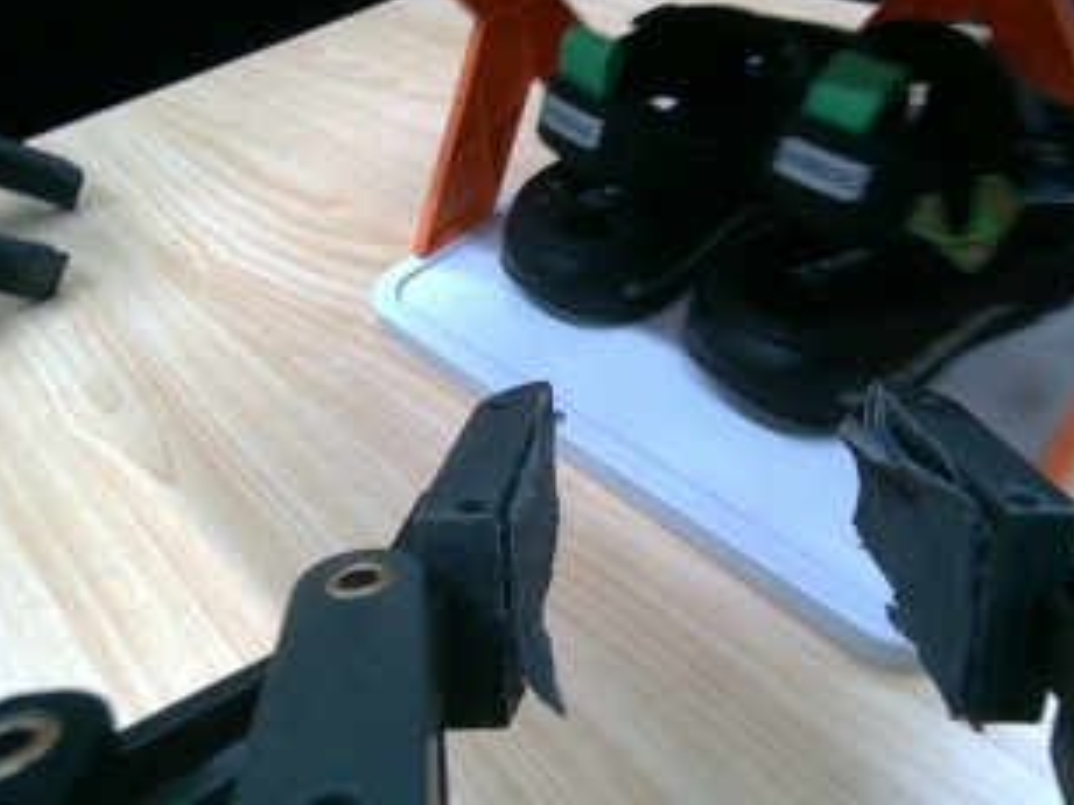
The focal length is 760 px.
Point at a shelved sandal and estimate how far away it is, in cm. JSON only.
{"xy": [921, 236], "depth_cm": 21.1}
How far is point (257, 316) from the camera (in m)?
0.303
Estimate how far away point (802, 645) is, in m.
0.192
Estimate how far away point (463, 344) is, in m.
0.268
